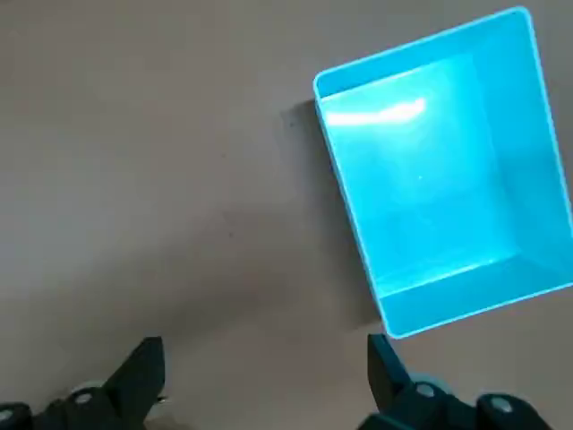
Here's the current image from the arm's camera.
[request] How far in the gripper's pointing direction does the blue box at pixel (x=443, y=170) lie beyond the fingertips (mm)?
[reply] 339 millimeters.
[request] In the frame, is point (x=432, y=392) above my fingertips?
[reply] No.
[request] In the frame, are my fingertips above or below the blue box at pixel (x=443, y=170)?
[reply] Below.
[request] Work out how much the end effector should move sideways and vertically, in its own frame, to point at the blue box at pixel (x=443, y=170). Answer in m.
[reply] Right 0.22 meters, up 0.08 meters.
